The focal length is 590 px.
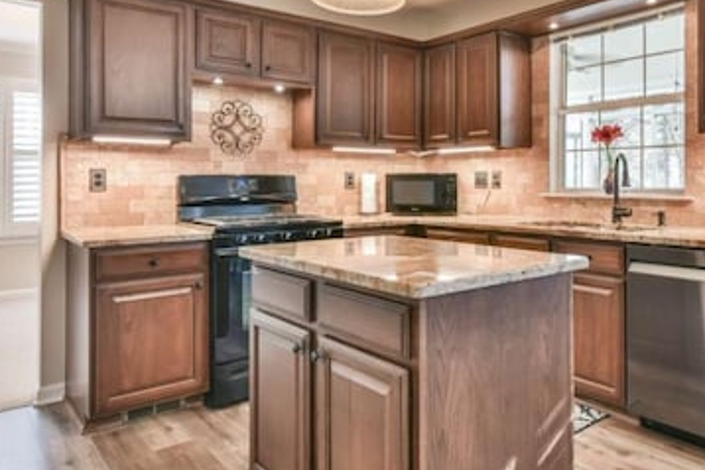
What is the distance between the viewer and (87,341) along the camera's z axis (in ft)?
10.2

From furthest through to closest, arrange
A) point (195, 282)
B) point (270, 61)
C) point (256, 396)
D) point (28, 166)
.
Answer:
point (28, 166) → point (270, 61) → point (195, 282) → point (256, 396)

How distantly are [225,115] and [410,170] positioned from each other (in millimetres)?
1641

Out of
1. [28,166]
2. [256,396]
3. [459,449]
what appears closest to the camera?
[459,449]

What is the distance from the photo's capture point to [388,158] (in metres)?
4.88

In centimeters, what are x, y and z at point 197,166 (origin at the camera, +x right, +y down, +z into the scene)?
(-100, -47, 398)

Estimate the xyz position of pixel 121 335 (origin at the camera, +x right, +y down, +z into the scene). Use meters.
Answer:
(-1.12, 0.48, 3.13)

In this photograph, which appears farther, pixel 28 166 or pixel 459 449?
pixel 28 166

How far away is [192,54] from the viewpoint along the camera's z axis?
141 inches

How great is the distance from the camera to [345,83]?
4.23m

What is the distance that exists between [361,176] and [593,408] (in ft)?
7.87

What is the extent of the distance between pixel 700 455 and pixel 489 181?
7.87 ft

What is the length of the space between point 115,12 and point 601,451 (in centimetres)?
332

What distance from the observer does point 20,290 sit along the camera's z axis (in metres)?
6.43

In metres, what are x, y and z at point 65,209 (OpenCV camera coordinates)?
(-1.60, -0.16, 3.54)

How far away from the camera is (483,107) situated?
159 inches

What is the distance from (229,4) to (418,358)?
291 centimetres

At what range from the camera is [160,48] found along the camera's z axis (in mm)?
3459

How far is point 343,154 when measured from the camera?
4.62m

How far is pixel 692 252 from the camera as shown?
8.19ft

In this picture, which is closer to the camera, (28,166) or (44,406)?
(44,406)

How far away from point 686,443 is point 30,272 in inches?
241

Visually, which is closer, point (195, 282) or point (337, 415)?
point (337, 415)
